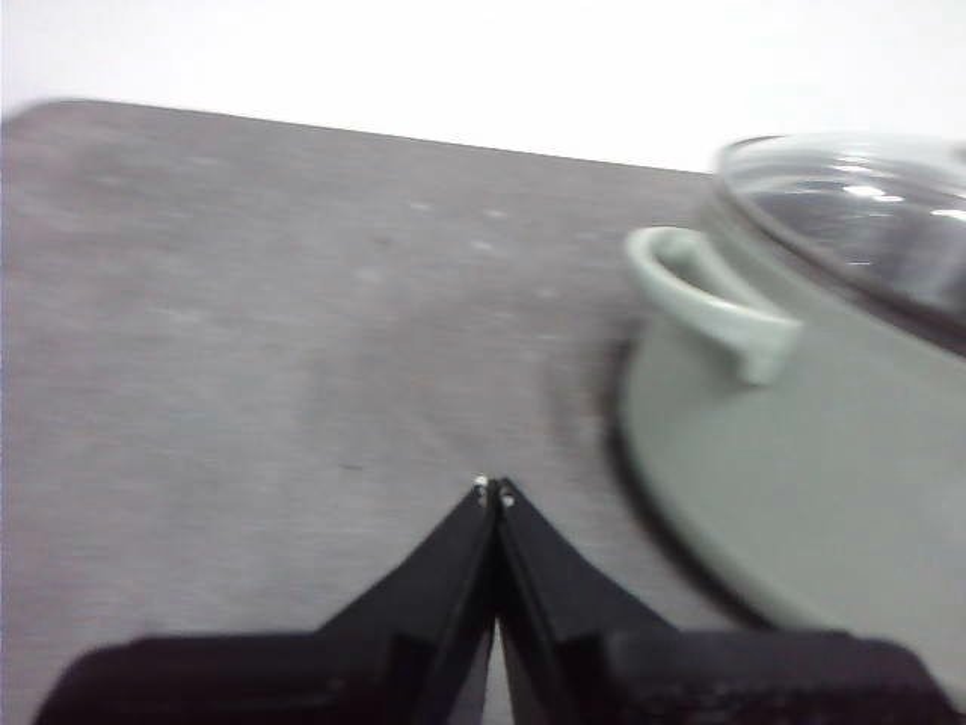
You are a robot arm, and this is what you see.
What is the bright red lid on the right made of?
The lid isn't red; it's clear and looks like glass.

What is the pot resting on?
The pot is resting on a grey, mottled surface.

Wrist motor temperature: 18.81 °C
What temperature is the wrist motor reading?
The wrist motor reads 18.81 °C.

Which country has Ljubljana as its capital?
Ljubljana is the capital of Slovenia.

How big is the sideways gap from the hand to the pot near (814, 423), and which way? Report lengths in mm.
right by 100 millimeters

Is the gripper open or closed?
It is closed.

